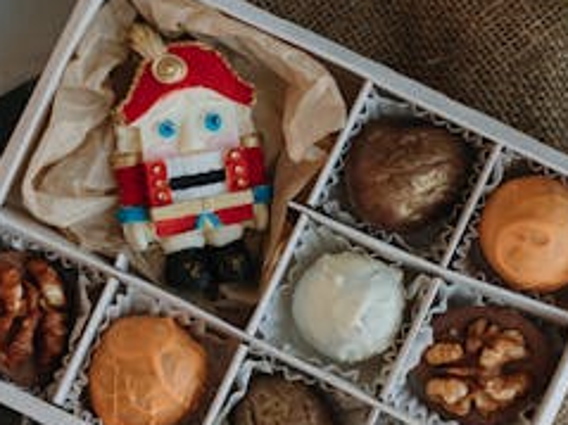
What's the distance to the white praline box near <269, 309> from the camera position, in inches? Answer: about 27.0 in
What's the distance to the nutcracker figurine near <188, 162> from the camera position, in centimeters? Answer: about 67.8 cm
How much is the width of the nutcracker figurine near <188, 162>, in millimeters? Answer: about 40 mm
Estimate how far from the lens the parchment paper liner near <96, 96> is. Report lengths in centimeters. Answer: about 69.1 cm
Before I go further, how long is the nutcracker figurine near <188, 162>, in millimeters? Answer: about 76 mm
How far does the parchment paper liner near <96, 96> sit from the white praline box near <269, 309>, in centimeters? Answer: about 7.8 cm
